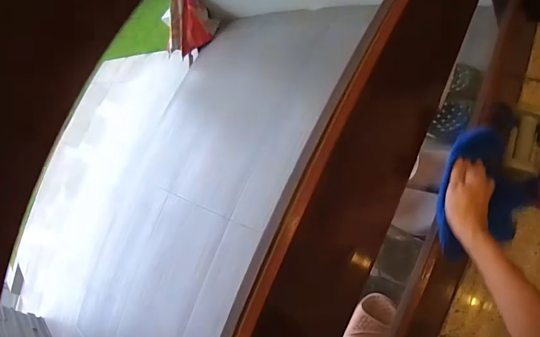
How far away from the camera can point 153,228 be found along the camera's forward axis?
152.5 cm

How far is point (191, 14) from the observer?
182.1cm

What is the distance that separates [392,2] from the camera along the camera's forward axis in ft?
1.08

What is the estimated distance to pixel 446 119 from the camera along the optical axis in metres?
0.87

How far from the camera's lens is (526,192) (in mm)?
590

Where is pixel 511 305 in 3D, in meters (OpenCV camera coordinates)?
(0.251, 0.145, 0.336)

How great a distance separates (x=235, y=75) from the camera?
1.56 m

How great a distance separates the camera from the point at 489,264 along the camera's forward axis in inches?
14.83

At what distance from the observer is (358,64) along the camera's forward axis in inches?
12.37

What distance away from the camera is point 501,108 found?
62.5 cm
